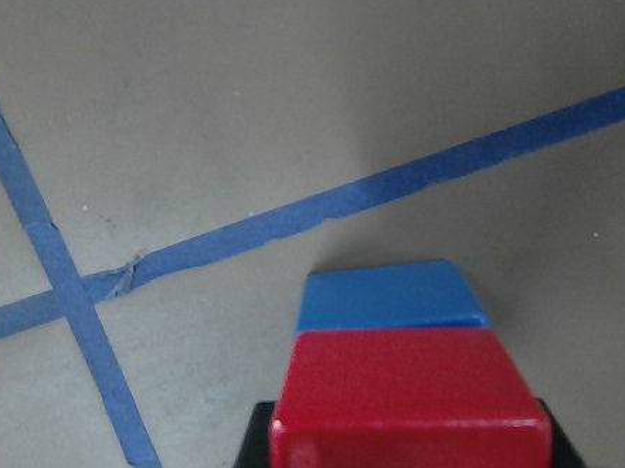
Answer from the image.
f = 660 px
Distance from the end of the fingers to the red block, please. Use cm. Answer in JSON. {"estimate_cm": 4.2}
